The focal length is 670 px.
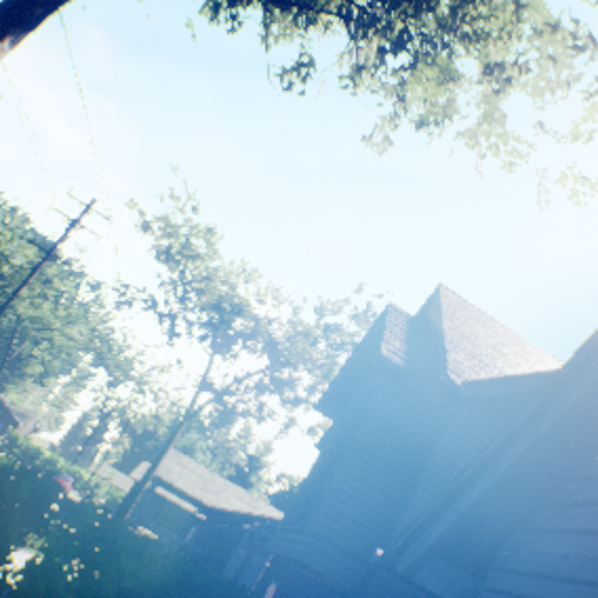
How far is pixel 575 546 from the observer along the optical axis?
4080 millimetres

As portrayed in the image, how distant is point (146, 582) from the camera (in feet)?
24.1

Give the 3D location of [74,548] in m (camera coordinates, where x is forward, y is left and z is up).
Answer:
(7.16, 2.25, -2.61)

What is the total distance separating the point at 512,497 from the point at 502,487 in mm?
340

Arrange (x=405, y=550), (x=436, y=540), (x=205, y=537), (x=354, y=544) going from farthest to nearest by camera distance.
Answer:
1. (x=205, y=537)
2. (x=354, y=544)
3. (x=405, y=550)
4. (x=436, y=540)

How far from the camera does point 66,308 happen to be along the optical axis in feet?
263

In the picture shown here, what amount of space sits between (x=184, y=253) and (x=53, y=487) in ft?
100

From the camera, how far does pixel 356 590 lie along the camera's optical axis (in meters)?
11.3

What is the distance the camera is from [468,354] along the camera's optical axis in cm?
1396

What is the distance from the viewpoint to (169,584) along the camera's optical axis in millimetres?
7449

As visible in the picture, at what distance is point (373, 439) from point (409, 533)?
22.9 ft

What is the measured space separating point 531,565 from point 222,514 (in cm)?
4173

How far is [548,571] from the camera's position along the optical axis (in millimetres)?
4221

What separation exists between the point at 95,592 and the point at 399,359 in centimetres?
685

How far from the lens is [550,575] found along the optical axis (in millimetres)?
4170

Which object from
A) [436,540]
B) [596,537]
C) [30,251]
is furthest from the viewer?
[30,251]

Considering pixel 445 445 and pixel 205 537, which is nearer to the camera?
pixel 445 445

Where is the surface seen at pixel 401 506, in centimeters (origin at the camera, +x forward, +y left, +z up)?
(1173, -189, -376)

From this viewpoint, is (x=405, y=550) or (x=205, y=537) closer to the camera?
(x=405, y=550)

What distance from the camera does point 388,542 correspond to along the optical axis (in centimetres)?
1123

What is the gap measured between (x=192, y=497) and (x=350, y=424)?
3192 cm

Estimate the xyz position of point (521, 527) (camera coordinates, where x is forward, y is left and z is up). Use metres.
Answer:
(4.89, -1.72, -1.77)

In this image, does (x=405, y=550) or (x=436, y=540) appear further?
(x=405, y=550)
